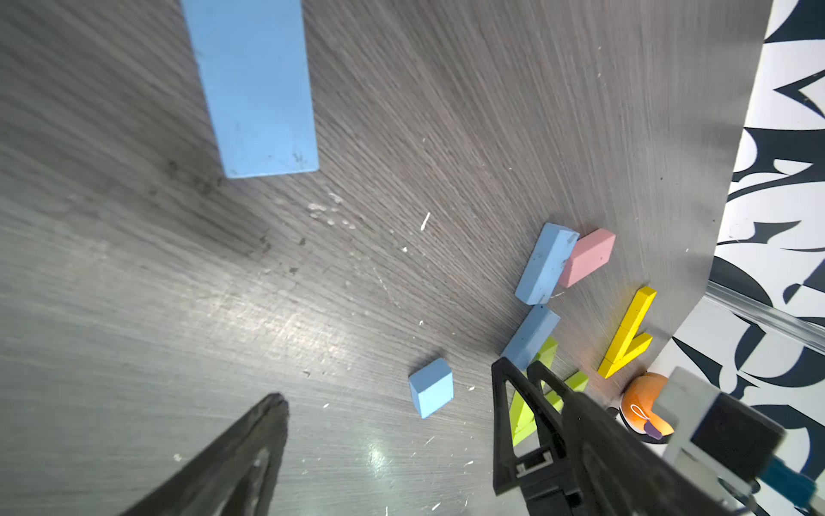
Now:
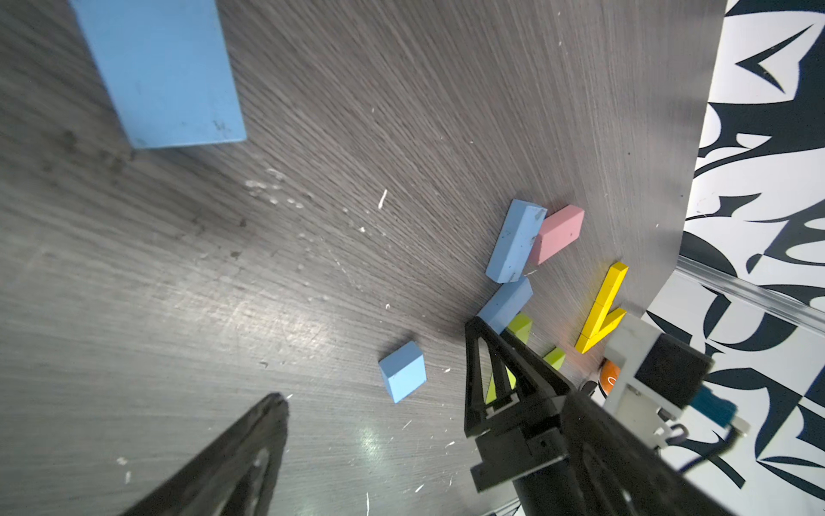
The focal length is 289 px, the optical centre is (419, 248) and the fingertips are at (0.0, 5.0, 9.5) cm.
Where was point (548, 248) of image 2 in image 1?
[578, 271]
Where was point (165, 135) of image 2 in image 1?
[254, 166]
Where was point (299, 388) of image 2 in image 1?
[335, 398]
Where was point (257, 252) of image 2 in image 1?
[311, 268]
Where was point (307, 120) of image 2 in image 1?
[366, 149]
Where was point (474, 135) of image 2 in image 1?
[512, 161]
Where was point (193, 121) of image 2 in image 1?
[277, 154]
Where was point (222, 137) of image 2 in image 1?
[299, 168]
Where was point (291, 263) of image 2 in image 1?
[340, 279]
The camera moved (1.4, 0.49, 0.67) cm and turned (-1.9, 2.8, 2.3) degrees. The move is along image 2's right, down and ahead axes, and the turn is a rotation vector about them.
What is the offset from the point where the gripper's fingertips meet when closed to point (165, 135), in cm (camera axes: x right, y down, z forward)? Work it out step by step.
In image 1: (254, 166)
Lens distortion: small
Corrected for the turn = (254, 166) rotated by (1.9, -2.8, -2.3) degrees = (229, 160)
Disparity in x = 229 - 165 = 64 px
Pixels from centre = 229 - 419 = -190 px
Depth = (focal length · move right - pixels from centre · move ahead) / disparity = (289 · 1.4 - (-190) · 0.67) / 64 = (404.6 - (-127.3)) / 64 = 531.9 / 64 = 8.3 cm
Right of the camera = (x - centre x) · depth / focal length = (165 - 419) · 8.3 / 289 = -7.3 cm
Down from the camera = (y - centre y) · depth / focal length = (135 - 248) · 8.3 / 289 = -3.2 cm
From the fingertips = (right, down, depth) - fingertips = (-7.3, -3.2, 8.3) - (0.0, 5.0, 9.5) = (-7.3, -8.2, -1.2) cm
Between the fingers? no
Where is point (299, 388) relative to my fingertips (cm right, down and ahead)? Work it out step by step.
In image 1: (335, 398)
Lens distortion: small
Corrected for the turn = (335, 398) rotated by (1.9, -2.8, -2.3) degrees = (327, 392)
Disparity in x = 327 - 299 = 28 px
Pixels from centre = 327 - 419 = -92 px
Depth = (focal length · move right - pixels from centre · move ahead) / disparity = (289 · 1.4 - (-92) · 0.67) / 28 = (404.6 - (-61.64)) / 28 = 466.24 / 28 = 16.7 cm
Right of the camera ≈ -7.0 cm
Down from the camera ≈ 7.6 cm
From the fingertips = (right, down, depth) - fingertips = (-7.0, 7.6, 16.7) - (0.0, 5.0, 9.5) = (-7.0, 2.6, 7.2) cm
Between the fingers? no
